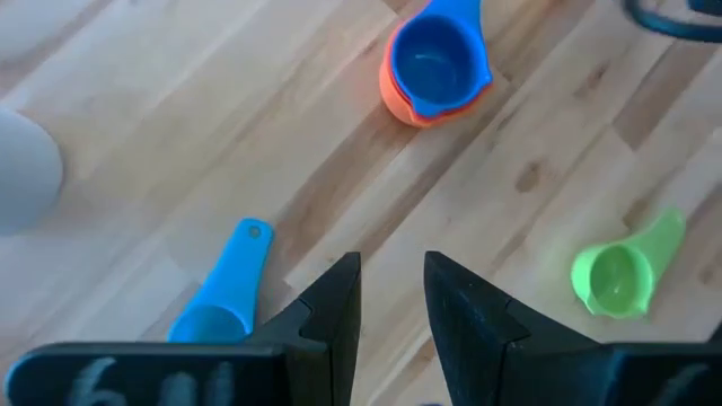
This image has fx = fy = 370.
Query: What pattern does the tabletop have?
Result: It has a wood-grain pattern of diagonal planks in light and darker brown tones.
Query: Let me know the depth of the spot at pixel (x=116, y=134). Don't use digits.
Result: three hundred four millimetres
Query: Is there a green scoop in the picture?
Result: Yes, there is a green scoop on the right side.
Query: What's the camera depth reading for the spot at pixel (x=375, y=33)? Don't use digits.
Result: three hundred thirty-six millimetres
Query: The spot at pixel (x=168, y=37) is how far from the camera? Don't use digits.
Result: three hundred twelve millimetres
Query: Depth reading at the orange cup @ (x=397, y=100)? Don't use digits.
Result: two hundred ninety-two millimetres
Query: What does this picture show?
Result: It shows colorful measuring scoops spread over a wooden surface, with dark gripper fingers at the bottom and a pale round object at the left edge.
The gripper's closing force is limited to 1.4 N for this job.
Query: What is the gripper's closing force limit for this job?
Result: The closing force limit is 1.4 N.
